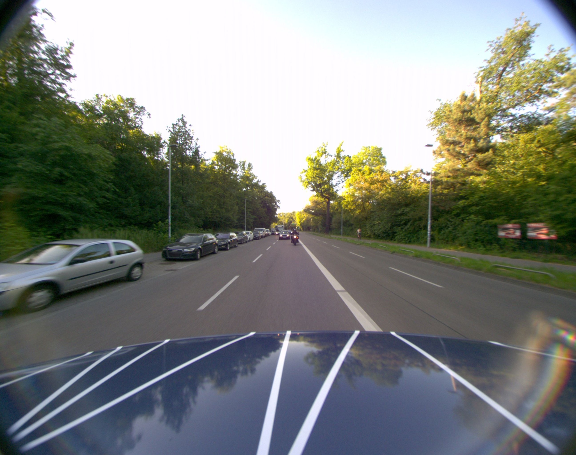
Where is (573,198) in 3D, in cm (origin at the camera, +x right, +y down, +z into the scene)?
(1220, -134, 869)

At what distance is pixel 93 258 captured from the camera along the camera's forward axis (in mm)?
6570

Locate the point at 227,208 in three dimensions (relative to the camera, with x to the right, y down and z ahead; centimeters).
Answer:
(-977, -328, 3176)

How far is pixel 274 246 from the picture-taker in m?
19.4

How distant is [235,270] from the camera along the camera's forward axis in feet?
28.9

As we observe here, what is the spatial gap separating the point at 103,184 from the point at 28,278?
10196 millimetres

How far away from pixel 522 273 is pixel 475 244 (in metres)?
8.86

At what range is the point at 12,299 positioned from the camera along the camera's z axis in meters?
3.91

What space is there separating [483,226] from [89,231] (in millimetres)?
24876

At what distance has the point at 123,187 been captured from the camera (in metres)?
15.1

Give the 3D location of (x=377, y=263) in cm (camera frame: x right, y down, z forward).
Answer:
(457, 176, 1047)

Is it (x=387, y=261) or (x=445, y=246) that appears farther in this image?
(x=445, y=246)

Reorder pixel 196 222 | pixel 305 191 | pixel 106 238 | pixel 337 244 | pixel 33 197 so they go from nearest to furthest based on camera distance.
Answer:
pixel 33 197 → pixel 106 238 → pixel 337 244 → pixel 196 222 → pixel 305 191

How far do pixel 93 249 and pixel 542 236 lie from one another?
708 inches

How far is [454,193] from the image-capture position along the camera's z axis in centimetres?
1626

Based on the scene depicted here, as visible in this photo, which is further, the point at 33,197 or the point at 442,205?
the point at 442,205

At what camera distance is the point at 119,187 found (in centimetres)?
1515

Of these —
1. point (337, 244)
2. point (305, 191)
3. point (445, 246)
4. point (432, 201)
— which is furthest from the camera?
point (305, 191)

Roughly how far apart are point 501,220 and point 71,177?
82.1 feet

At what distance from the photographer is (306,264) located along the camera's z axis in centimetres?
962

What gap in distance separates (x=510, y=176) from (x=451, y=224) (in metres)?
10.4

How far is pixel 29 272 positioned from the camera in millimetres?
4536

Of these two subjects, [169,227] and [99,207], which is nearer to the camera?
[99,207]
